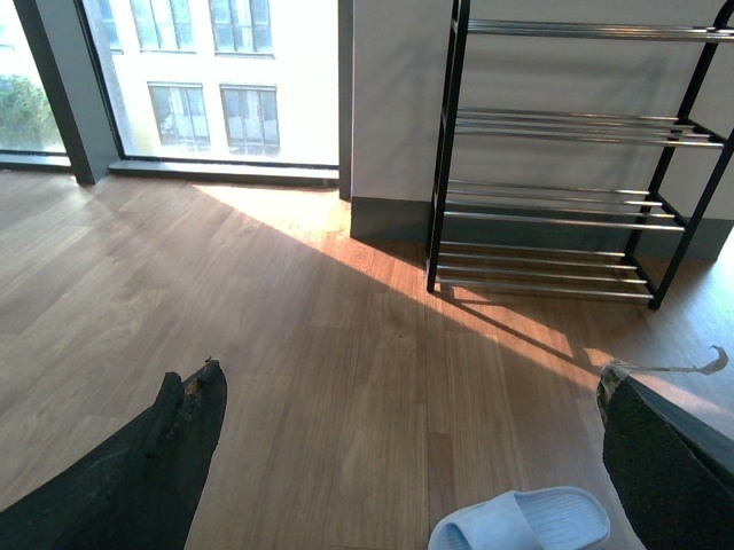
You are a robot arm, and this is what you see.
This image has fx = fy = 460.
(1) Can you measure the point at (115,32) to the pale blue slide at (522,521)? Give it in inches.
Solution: Straight line: 73 inches.
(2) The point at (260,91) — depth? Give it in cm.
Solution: Maybe 163 centimeters.
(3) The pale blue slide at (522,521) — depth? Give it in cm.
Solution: Depth: 54 centimeters.
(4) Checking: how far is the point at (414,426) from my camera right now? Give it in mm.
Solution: Roughly 702 millimeters.
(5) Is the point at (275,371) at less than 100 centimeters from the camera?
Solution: yes
